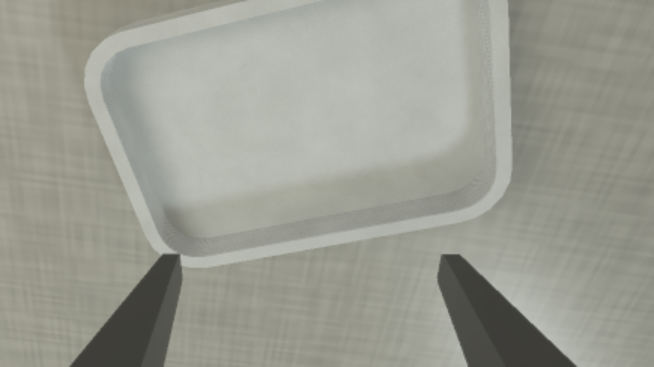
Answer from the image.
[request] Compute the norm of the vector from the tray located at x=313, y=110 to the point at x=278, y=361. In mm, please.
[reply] ~196 millimeters
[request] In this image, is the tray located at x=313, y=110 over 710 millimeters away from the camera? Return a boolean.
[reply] false
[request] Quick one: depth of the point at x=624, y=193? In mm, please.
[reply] Close to 324 millimeters.
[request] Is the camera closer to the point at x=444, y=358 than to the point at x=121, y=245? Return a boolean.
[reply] false
